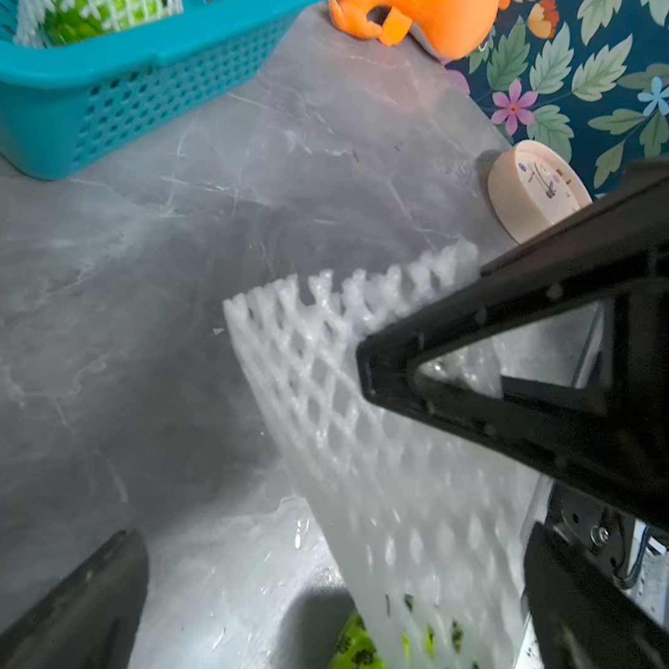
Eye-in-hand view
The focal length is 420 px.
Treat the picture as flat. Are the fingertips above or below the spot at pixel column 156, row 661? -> above
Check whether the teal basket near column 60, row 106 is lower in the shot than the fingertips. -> no
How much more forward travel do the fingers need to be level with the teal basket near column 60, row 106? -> 133 millimeters
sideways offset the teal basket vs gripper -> left 120 millimeters
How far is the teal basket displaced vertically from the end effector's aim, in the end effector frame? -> up 83 millimeters
